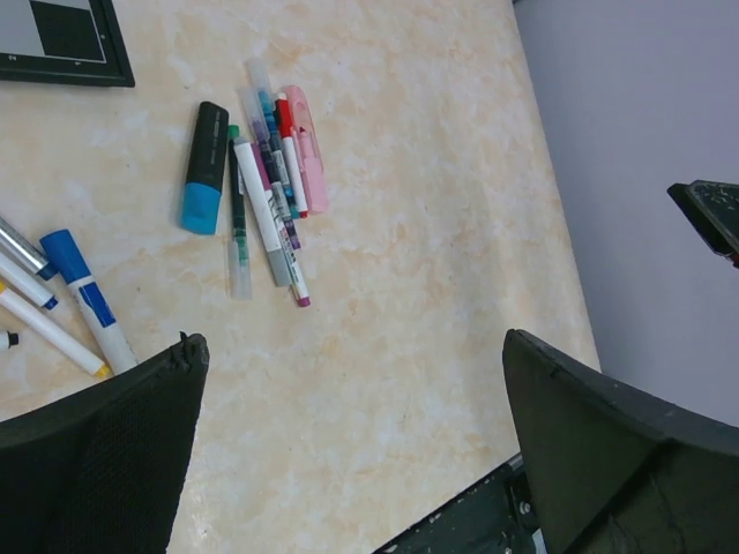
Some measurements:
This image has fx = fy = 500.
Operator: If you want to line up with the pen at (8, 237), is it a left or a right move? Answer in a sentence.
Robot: The side of the gripper that the pen at (8, 237) is on is the left.
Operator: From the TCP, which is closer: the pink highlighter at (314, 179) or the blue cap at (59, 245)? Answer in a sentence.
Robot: Between the blue cap at (59, 245) and the pink highlighter at (314, 179), the end-of-arm tool is nearest to the blue cap.
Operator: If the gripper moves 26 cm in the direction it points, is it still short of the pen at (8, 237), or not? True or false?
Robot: false
